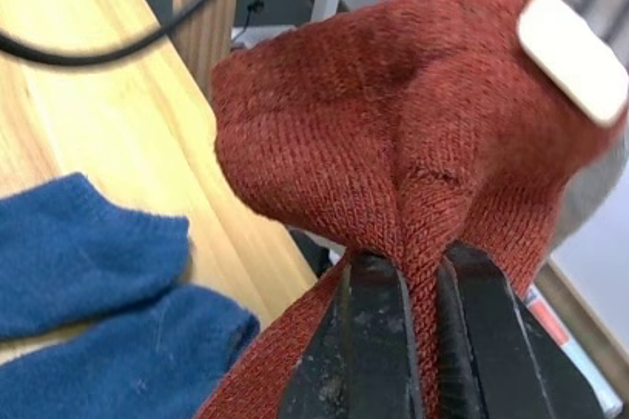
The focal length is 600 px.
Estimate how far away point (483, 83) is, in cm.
9.9
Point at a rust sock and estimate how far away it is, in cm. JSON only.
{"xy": [407, 150], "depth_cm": 9.5}
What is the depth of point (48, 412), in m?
0.238
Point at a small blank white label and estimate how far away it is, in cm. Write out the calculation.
Pixel: (572, 56)
Edge pixels: (525, 6), (623, 108)
Size in pixels = √((623 - 525)² + (108 - 6)²) = 141 px
Physical size ≈ 2.6 cm
Distance = focal length · physical size / size in pixels = 600 · 2.6 / 141 = 11.1 cm
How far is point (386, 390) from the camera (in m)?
0.063
